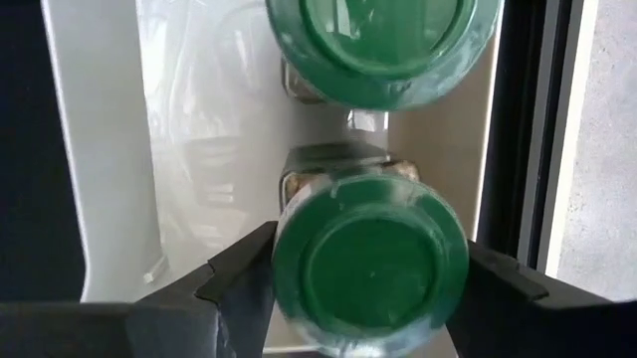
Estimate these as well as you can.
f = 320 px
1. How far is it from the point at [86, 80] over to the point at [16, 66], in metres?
0.072 m
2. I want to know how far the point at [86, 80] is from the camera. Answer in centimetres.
11.6 cm
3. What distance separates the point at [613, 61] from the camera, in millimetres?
188 mm
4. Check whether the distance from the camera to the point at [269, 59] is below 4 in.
no
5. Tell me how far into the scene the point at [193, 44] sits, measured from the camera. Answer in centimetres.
15.5 cm
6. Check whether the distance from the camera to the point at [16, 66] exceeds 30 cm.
no
